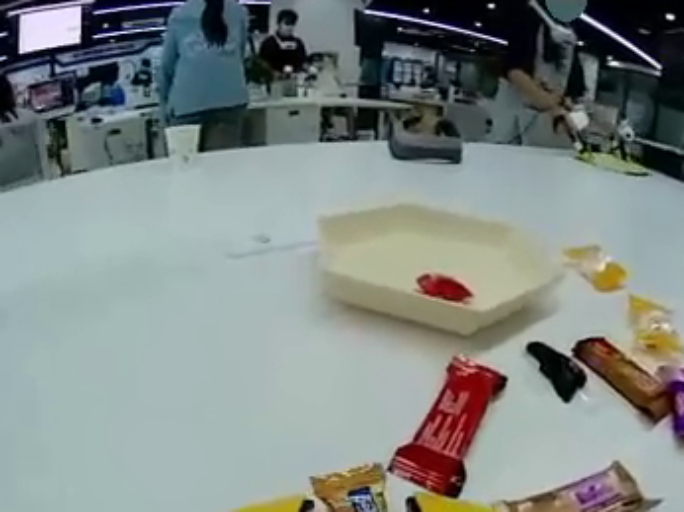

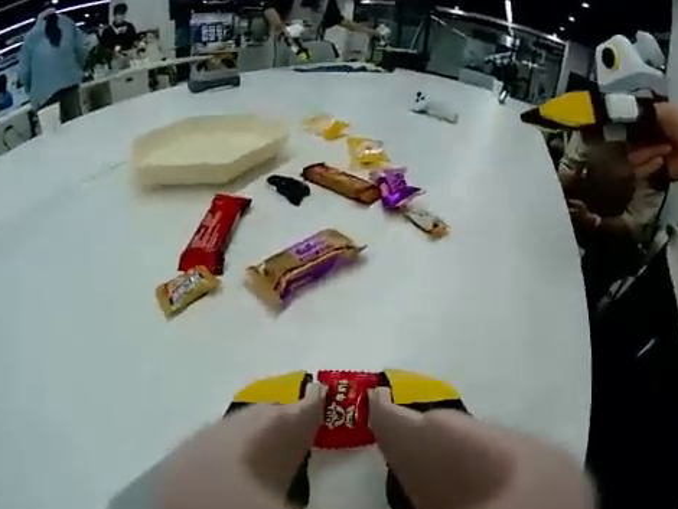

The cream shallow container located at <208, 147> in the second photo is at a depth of 37.6 cm.
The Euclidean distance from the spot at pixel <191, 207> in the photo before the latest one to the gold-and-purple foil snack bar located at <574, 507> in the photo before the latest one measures 53.7 cm.
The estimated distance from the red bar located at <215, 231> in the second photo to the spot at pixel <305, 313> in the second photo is 9.8 cm.
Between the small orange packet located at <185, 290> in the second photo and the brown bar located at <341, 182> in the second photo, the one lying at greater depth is the brown bar.
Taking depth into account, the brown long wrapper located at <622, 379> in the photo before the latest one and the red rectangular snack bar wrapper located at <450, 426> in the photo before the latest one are 14.0 cm apart.
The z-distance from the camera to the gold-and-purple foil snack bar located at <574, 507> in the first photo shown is 13.6 cm.
